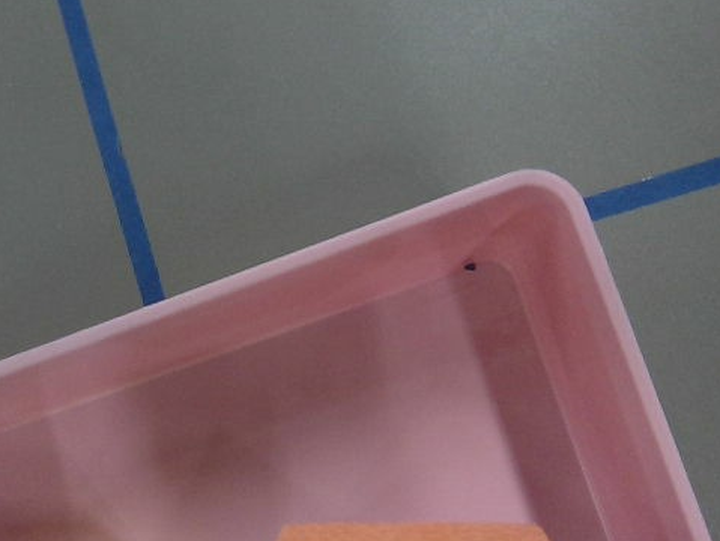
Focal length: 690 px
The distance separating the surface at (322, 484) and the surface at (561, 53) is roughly 19.9 centimeters.
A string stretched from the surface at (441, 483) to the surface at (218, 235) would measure 13.7 centimeters.
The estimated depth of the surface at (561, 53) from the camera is 28.4 centimeters.
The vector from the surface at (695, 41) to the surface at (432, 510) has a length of 21.2 centimeters.
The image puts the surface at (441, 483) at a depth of 27.2 centimeters.
